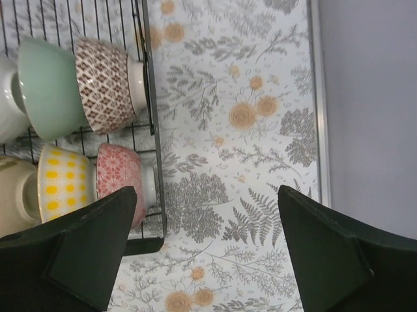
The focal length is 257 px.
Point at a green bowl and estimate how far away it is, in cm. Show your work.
Position in the image: (48, 87)
Edge pixels: (41, 40), (58, 136)
Span in the image = √((58 − 41)² + (136 − 40)²) = 97 px
True span ≈ 10.6 cm
Depth = focal length × true span / span in the image = 257 × 10.6 / 97 = 28.1 cm
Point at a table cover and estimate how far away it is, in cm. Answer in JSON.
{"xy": [248, 117], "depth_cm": 38.7}
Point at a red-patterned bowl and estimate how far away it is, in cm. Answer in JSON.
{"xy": [120, 175], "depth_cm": 27.0}
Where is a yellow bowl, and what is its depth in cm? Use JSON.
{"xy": [62, 182], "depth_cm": 26.6}
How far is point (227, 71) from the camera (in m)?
0.384
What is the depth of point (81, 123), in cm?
30.9
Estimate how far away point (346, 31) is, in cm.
35.6
